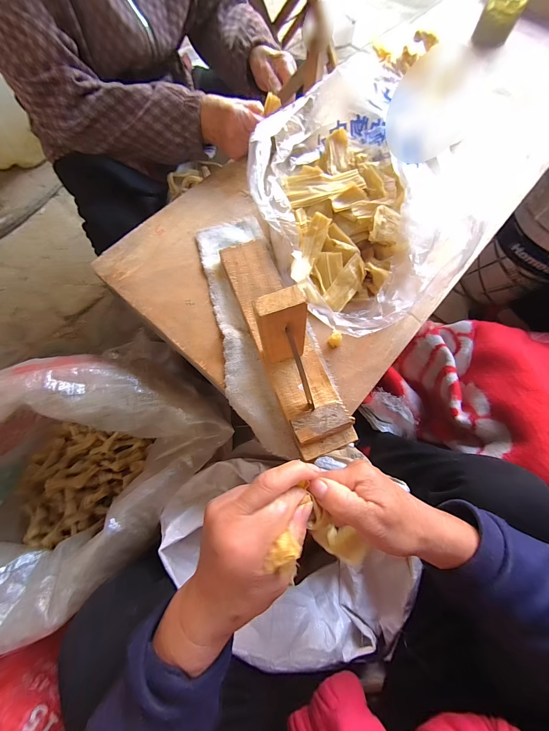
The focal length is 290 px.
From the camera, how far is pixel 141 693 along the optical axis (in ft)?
0.641

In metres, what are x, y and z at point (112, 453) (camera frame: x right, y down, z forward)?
(-0.315, 0.170, 0.562)

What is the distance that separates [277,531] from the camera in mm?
205

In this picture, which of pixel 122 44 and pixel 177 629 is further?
pixel 122 44

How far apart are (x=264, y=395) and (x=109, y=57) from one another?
1.968ft

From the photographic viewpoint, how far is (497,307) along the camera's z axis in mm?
854

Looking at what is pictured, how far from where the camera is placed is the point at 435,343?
2.208 ft

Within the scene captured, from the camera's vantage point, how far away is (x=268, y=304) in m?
0.228

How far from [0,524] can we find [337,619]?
589 millimetres

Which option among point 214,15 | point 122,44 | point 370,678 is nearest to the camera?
point 370,678

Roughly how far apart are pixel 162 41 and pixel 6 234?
92.0 centimetres

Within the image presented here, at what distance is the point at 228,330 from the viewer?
338 mm

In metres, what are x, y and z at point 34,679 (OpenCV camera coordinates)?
(-0.308, 0.404, 0.371)

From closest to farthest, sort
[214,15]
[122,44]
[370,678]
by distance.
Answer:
[370,678]
[122,44]
[214,15]

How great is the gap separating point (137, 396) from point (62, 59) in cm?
48.4

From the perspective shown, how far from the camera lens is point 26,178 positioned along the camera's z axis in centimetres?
109.0

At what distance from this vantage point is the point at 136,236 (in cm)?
41.8

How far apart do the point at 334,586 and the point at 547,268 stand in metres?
0.864

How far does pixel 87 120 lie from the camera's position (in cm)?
42.1

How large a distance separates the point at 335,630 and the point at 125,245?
0.592 meters

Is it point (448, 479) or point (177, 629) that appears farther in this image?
point (448, 479)

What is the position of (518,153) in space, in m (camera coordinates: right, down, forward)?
(0.399, -0.348, 0.474)
